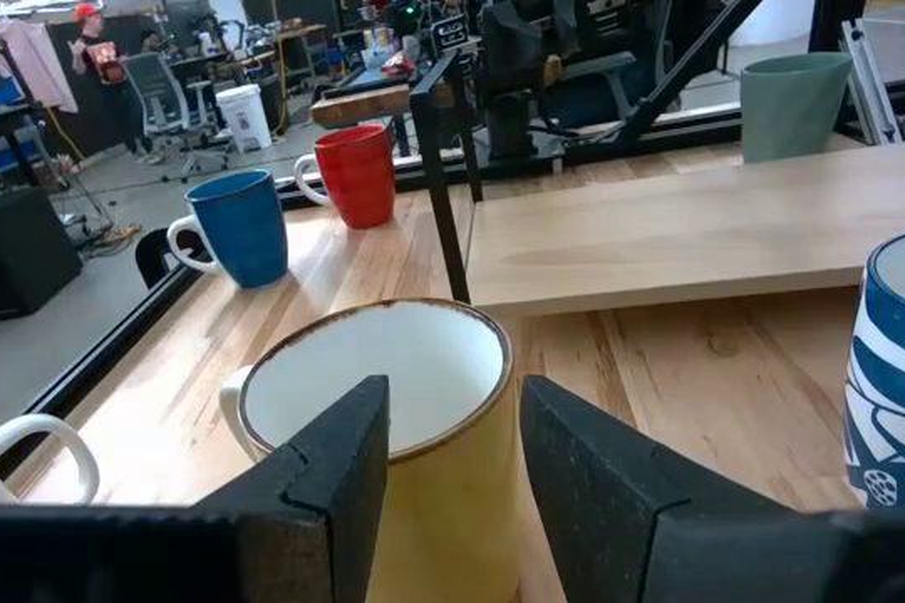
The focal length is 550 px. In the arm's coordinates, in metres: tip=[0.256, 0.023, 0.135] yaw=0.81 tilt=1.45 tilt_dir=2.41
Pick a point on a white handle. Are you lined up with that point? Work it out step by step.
White handle: pixel (19, 427)
Going straight down, the gripper lands: below the picture
Error right in the picture ~ -0.228 m
Error up in the picture ~ 0.124 m
Picture right, in the arm's axes = (cos(yaw), sin(yaw)) = (cos(0.81), sin(0.81)) = (0.689, 0.724)
Picture up, in the arm's axes = (-sin(yaw), cos(yaw)) = (-0.724, 0.689)
Move = error right * picture right + error up * picture up = -0.228 * (0.689, 0.724) + 0.124 * (-0.724, 0.689) = (-0.247, -0.080) m
New position = tip + move = (0.256, 0.023) + (-0.247, -0.080) = (0.009, -0.057) m
Distance to move = sqrt((-0.247)**2 + (-0.080)**2) = 0.260 m
Lined up (within 0.02 m)? 0.260 >= 0.02, so no
